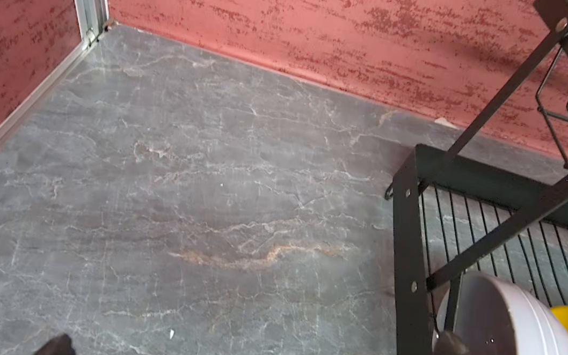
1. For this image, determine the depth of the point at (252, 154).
Approx. 43.4 centimeters
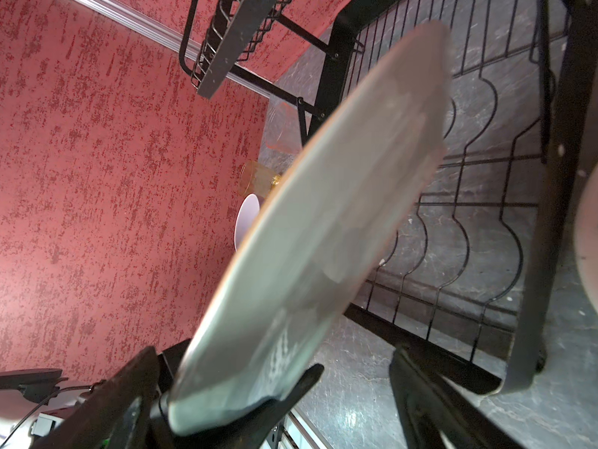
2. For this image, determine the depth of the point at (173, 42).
Approx. 67.0 centimeters
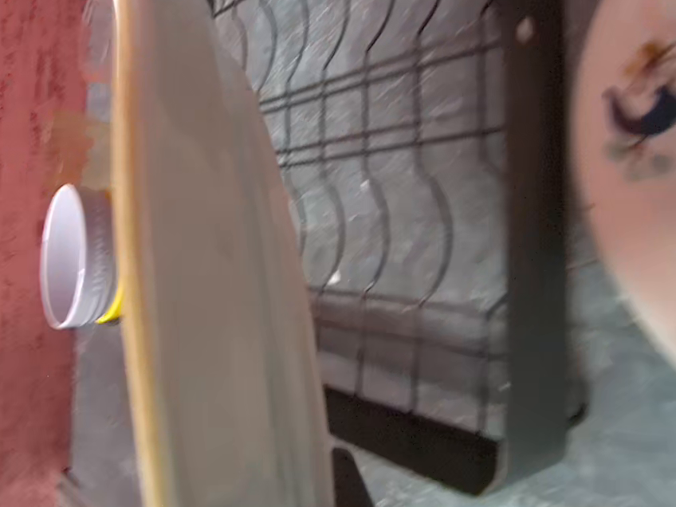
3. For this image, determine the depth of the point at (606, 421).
Approx. 23.7 centimeters
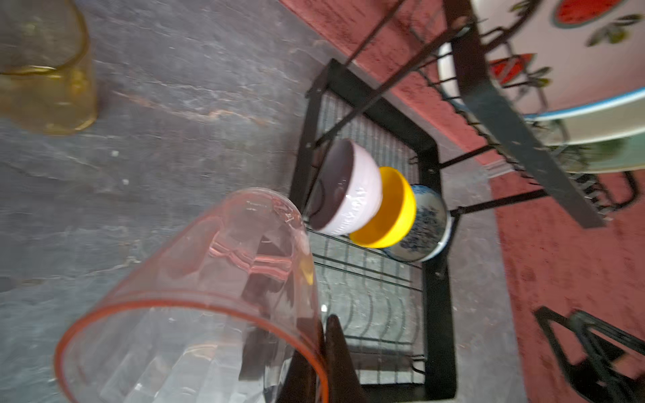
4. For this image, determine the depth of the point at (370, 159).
Approx. 25.3 centimeters
